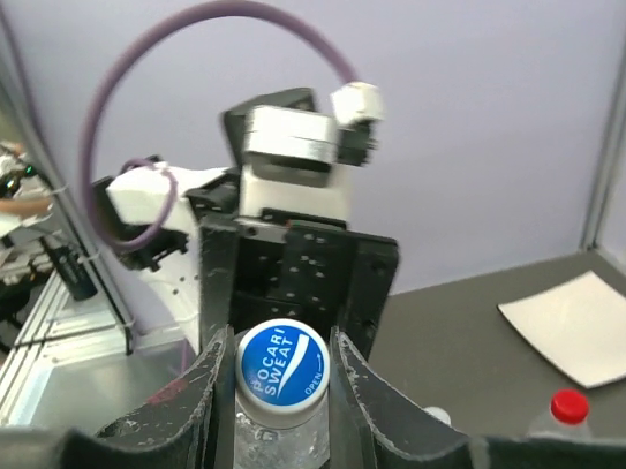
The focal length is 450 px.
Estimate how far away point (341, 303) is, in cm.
25.6
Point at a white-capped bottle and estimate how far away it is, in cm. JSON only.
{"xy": [283, 357], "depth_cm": 13.3}
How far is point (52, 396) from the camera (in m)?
0.887
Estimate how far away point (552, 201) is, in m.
0.926
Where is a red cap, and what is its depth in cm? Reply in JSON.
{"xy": [570, 406], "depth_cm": 43.1}
